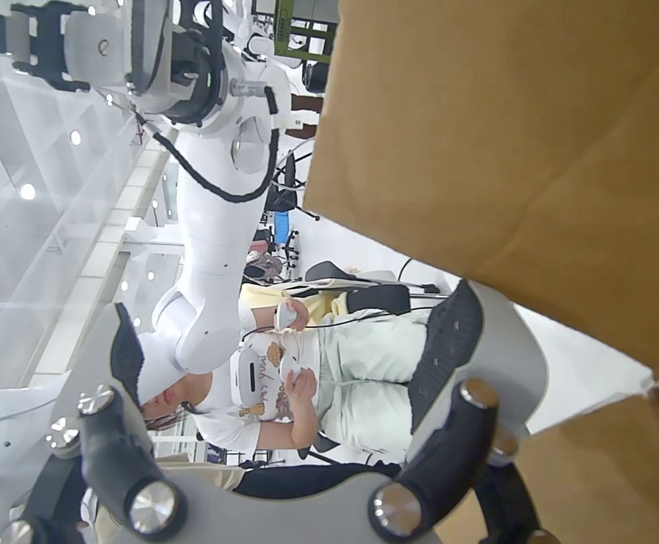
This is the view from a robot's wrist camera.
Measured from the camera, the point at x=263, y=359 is 91.0 cm away.
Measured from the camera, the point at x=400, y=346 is 72.8 cm away.
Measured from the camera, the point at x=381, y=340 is 76.3 cm away.
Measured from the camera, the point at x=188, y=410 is 79.7 cm away.
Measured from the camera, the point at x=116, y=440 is 6.1 cm away.
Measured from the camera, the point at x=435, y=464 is 6.5 cm away.
